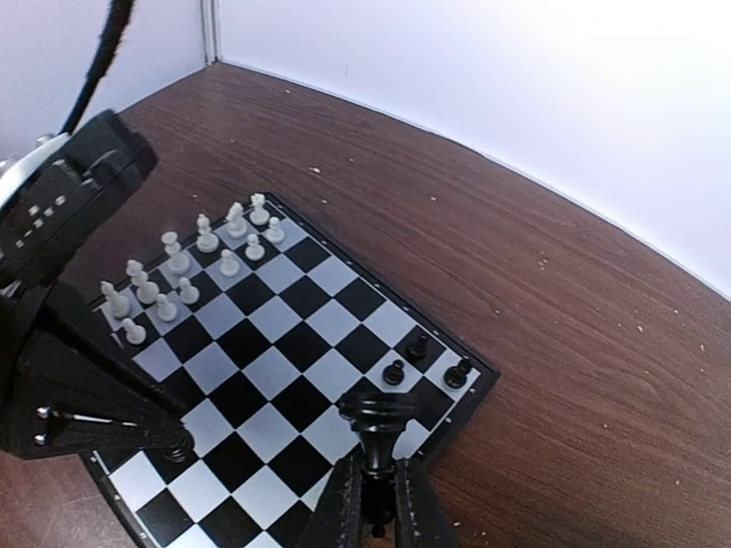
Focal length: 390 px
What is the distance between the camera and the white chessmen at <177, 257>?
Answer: Looks like 301 mm.
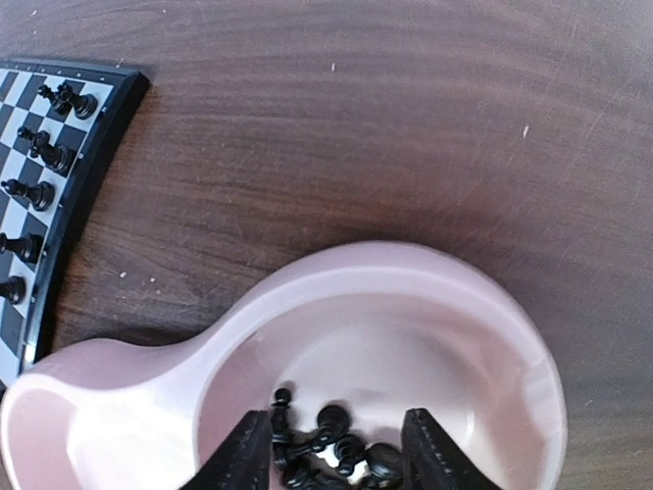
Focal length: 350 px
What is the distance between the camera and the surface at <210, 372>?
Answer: Looks like 105 mm.
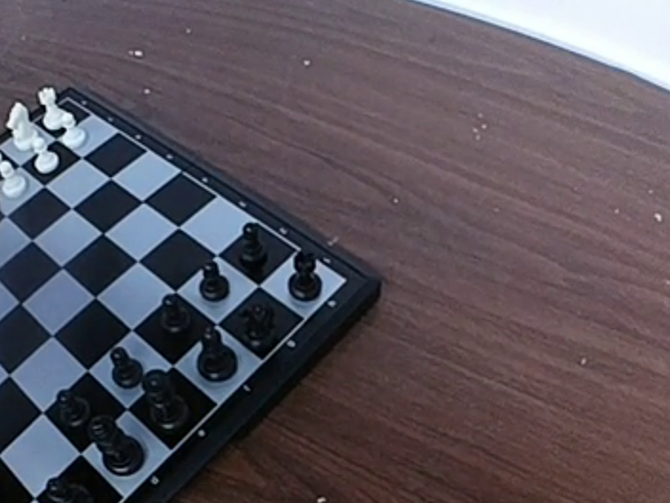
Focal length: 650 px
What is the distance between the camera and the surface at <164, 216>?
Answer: Looks like 367 mm.
